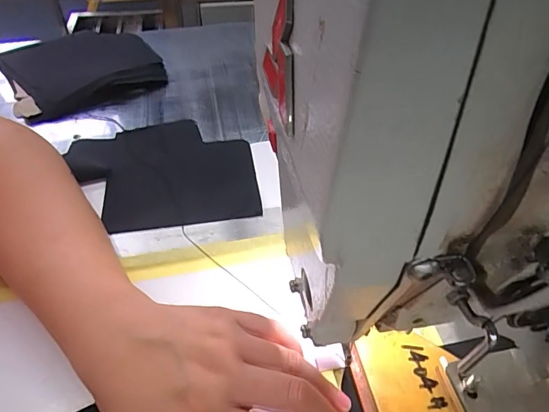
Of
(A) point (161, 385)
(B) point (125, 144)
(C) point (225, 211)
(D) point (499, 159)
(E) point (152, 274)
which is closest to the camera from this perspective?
(D) point (499, 159)

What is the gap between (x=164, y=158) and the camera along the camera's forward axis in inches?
15.76

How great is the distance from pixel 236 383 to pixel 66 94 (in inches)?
15.38

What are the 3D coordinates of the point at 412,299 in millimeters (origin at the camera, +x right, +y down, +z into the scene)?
(49, 34, 150)

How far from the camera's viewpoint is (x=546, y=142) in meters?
0.094

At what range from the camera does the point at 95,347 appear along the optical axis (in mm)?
227

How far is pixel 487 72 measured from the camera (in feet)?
0.258

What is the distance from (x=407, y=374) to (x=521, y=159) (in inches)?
7.72

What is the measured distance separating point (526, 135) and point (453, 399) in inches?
7.82

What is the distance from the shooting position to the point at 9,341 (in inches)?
10.93

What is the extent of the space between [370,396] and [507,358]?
0.280 ft

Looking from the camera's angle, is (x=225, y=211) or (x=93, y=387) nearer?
(x=93, y=387)

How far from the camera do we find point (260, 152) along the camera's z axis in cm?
42.7

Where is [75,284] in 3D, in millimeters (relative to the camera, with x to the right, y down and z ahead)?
(-118, 47, 248)

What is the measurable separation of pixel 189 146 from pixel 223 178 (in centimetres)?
5.8

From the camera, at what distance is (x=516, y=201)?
0.344 ft

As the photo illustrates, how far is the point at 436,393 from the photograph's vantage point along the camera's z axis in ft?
0.807

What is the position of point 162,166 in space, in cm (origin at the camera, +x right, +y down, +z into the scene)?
(-10.5, -3.7, 39.3)

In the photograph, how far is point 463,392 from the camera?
238 mm

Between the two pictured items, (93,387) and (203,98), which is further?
(203,98)

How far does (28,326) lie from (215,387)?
6.09 inches

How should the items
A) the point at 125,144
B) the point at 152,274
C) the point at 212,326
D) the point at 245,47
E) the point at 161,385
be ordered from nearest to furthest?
the point at 161,385, the point at 212,326, the point at 152,274, the point at 125,144, the point at 245,47

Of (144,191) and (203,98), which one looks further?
(203,98)
